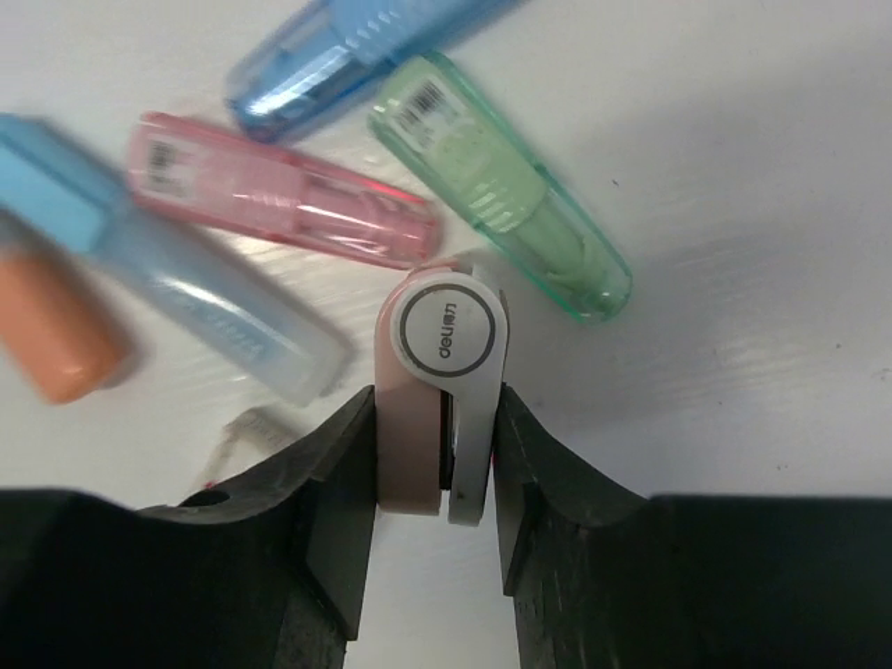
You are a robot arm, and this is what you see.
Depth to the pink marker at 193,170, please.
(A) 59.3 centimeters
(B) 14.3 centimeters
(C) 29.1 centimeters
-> B
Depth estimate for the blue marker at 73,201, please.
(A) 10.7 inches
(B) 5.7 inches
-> B
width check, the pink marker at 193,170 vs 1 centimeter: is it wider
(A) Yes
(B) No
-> A
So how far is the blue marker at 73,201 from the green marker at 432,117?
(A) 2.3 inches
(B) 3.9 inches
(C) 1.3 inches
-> B
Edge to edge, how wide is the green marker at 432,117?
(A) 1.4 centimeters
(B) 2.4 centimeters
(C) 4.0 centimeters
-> B
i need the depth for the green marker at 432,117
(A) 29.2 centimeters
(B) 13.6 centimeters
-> B
